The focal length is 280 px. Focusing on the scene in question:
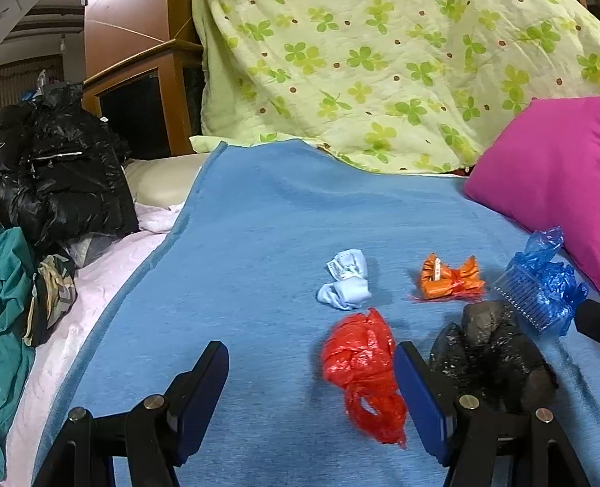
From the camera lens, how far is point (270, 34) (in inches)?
29.35

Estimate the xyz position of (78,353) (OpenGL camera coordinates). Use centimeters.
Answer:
(-25.2, -11.5, -22.7)

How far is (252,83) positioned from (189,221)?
1.952 ft

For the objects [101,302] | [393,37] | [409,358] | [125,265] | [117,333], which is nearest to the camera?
[409,358]

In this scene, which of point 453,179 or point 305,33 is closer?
point 453,179

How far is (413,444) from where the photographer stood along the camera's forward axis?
0.147m

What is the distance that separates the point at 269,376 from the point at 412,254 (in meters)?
0.237

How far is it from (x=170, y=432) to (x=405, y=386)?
8.4 centimetres

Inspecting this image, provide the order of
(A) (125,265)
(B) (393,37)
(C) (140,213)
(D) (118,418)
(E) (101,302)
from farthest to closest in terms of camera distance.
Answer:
(B) (393,37), (C) (140,213), (A) (125,265), (E) (101,302), (D) (118,418)

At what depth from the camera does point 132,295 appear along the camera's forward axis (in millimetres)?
322

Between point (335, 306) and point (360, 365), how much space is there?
10.4 centimetres

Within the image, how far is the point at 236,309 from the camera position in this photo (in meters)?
0.287

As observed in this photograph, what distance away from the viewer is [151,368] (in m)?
0.222

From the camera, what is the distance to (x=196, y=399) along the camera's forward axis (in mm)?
75

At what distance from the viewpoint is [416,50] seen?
730 millimetres

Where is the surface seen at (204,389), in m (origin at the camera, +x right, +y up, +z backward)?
(-0.033, -0.049, -0.083)

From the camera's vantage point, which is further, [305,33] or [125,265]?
[305,33]

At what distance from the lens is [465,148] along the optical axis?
2.410 ft

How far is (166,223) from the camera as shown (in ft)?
1.636

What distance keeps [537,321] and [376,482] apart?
0.199m

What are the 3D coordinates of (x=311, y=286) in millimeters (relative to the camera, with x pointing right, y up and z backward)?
(12, -47, -311)
